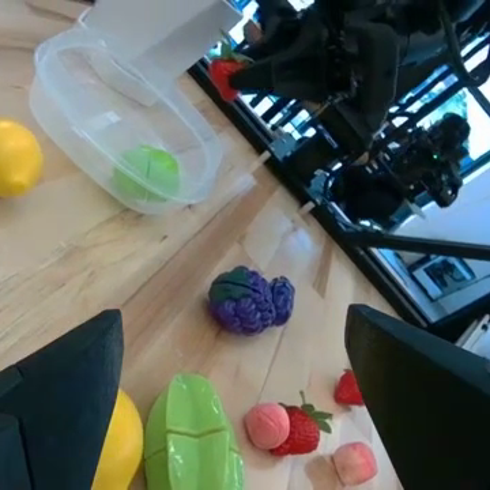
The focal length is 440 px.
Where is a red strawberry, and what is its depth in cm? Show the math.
Location: (311, 422)
Edge pixels: (279, 455), (315, 409)
Apparent span = √((315 − 279)² + (455 − 409)²) = 58 px
Real span ≈ 4.1 cm
Distance from the camera = focal length × real span / apparent span = 440 × 4.1 / 58 = 31.1 cm
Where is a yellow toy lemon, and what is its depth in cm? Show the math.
Location: (2, 154)
Edge pixels: (2, 119), (2, 196)
Apparent span = 196 − 119 = 77 px
Real span ≈ 4.4 cm
Distance from the camera = focal length × real span / apparent span = 440 × 4.4 / 77 = 25.1 cm
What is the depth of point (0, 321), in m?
0.22
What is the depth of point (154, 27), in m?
0.44
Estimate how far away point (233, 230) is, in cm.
47.1
